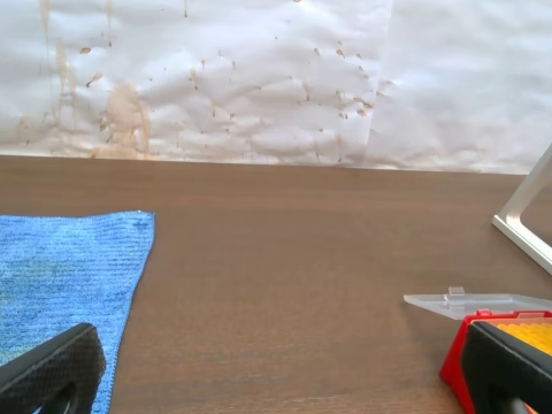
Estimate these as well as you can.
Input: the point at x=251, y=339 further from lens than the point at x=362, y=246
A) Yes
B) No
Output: B
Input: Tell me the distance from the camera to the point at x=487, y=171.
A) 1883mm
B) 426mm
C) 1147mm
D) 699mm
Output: D
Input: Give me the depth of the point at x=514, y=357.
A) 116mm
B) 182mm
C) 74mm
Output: C
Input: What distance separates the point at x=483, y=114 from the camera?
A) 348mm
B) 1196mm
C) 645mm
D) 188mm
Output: C
